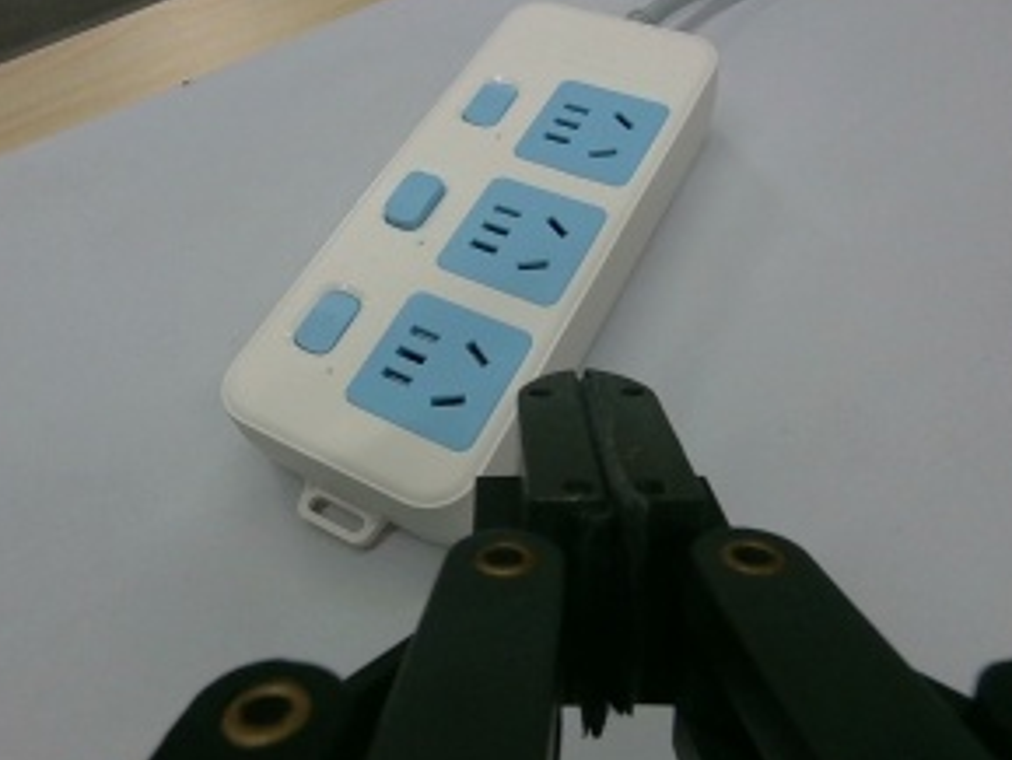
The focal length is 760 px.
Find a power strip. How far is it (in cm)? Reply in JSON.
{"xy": [449, 302], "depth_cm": 18.6}
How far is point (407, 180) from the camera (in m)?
0.207
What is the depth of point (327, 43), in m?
0.293
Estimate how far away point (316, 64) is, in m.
0.287
